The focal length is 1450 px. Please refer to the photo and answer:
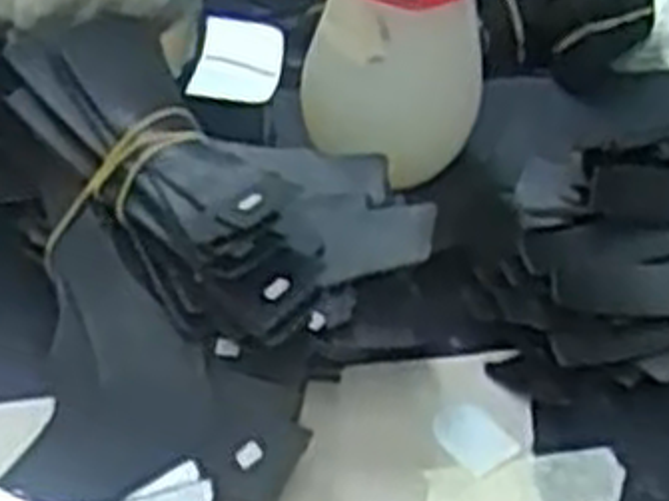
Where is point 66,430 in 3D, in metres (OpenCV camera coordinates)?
(-0.088, 0.059, 0.483)

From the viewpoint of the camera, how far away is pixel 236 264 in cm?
46.1

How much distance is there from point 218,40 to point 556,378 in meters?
0.18

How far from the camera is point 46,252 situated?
50.8cm

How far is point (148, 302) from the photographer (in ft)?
1.59

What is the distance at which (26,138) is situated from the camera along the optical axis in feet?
1.71

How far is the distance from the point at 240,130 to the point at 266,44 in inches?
1.68

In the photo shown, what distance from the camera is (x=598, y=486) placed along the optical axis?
498 mm

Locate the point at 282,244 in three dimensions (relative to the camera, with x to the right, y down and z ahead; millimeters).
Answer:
(-17, -2, 463)

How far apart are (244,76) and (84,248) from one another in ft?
0.32

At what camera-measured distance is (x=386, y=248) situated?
0.50 meters

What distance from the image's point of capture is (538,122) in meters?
0.61

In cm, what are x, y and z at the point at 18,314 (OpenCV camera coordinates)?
(-11.1, 2.2, 51.4)

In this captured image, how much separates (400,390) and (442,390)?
0.59 inches

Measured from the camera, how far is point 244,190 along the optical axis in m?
0.47

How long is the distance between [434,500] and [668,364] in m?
0.10

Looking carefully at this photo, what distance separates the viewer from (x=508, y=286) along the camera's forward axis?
1.713 feet
